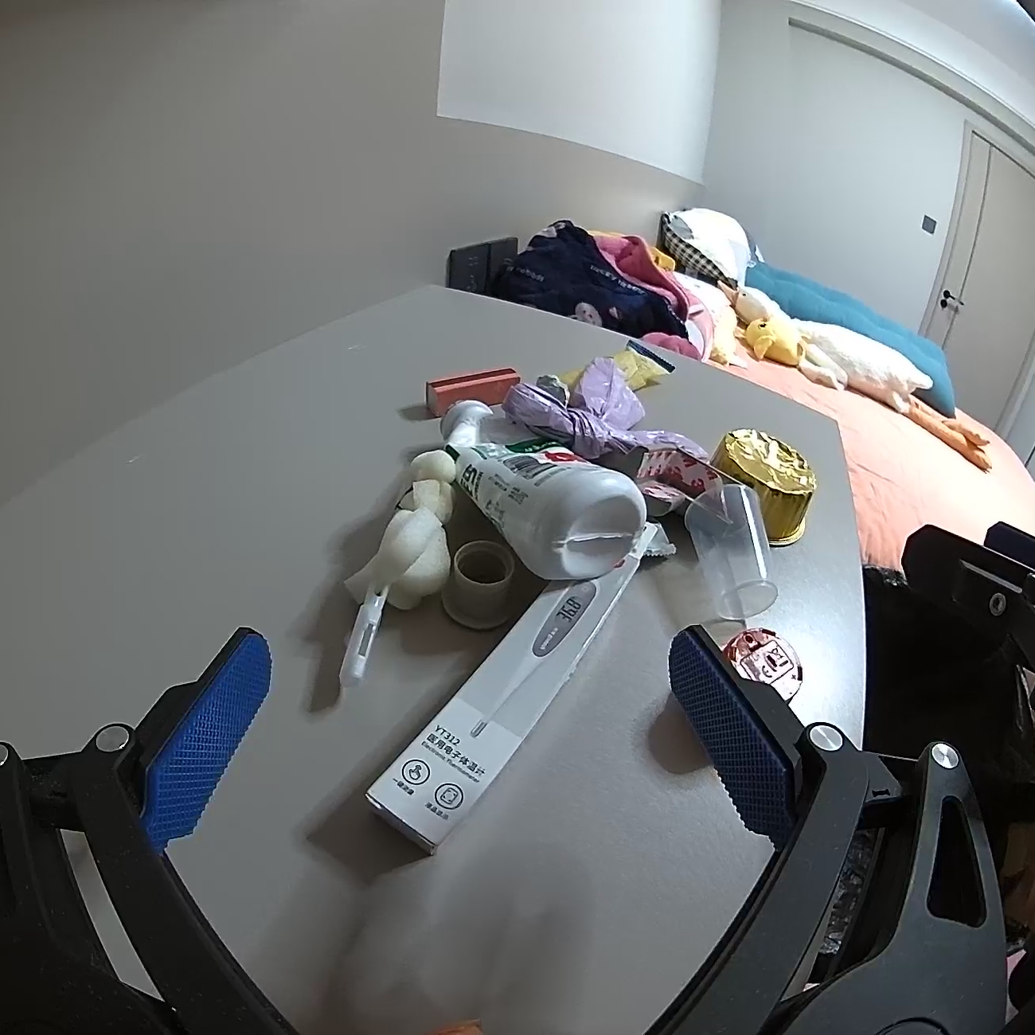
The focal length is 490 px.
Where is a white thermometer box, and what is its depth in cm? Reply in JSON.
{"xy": [509, 701], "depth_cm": 16.3}
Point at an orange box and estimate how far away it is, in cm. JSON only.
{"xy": [470, 385], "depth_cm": 33.0}
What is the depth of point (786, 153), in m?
1.770
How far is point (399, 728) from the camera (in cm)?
16.7
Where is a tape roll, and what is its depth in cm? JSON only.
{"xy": [478, 581], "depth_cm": 21.2}
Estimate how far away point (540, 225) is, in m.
0.749
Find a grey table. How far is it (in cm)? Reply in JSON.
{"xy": [151, 494], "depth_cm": 25.2}
